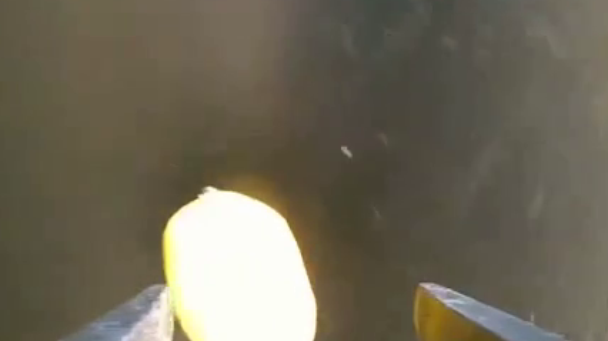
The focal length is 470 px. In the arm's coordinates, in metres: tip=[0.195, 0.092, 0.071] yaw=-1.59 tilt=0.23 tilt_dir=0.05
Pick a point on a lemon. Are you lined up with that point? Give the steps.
Lemon: at (239, 284)
Spot straight below the gripper: (293, 263)
Offset right in the picture ≈ -0.017 m
Offset up in the picture ≈ -0.005 m
Picture right, in the arm's axes = (cos(yaw), sin(yaw)) = (cos(-1.59), sin(-1.59)) = (-0.019, -1.000)
Picture up, in the arm's axes = (-sin(yaw), cos(yaw)) = (1.000, -0.019)
Move = offset right × picture right + offset up × picture up = -0.017 × (-0.019, -1.000) + (-0.005) × (1.000, -0.019) = (-0.005, 0.017) m
Goal = tip + move = (0.195, 0.092) + (-0.005, 0.017) = (0.190, 0.109) m
Distance to move = √((-0.005)² + 0.017²) = 0.018 m
Lined up (within 0.02 m)? 0.018 < 0.02, so yes
